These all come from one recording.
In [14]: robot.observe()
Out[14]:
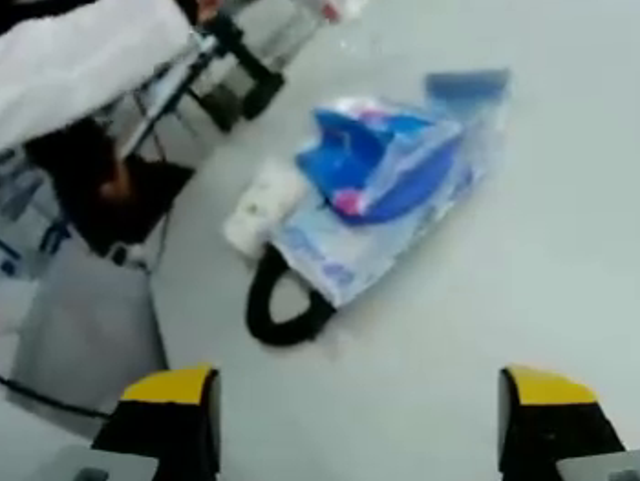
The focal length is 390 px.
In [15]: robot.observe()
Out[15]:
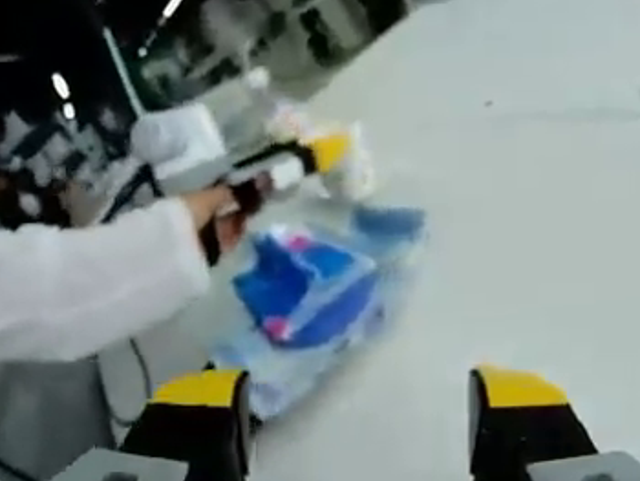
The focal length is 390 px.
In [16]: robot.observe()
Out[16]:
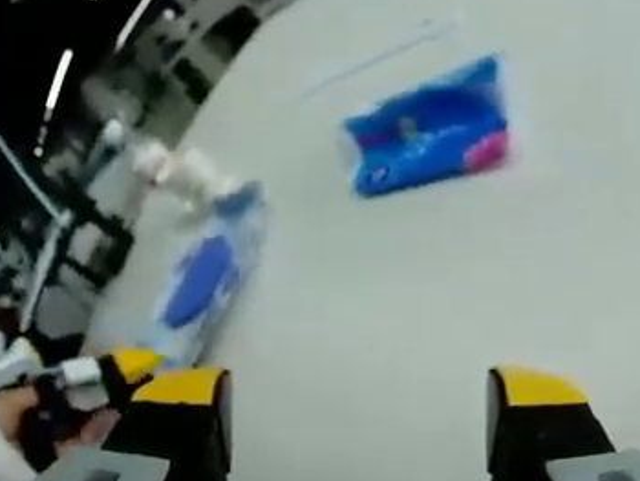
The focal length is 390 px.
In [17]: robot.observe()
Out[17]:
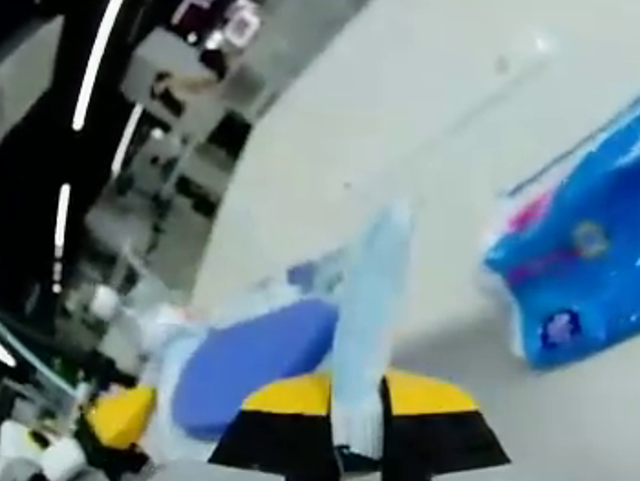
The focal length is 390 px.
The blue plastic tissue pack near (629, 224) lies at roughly 12.7 cm from the camera.
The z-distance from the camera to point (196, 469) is 6.1 cm.
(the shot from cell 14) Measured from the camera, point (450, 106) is 29.1 cm away.
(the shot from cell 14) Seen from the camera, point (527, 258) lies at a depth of 19.5 cm.
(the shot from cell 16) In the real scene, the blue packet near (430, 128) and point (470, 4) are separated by 19.9 cm, point to point.
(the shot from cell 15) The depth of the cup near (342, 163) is 39.9 cm.
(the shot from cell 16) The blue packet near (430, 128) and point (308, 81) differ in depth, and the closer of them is the blue packet near (430, 128).
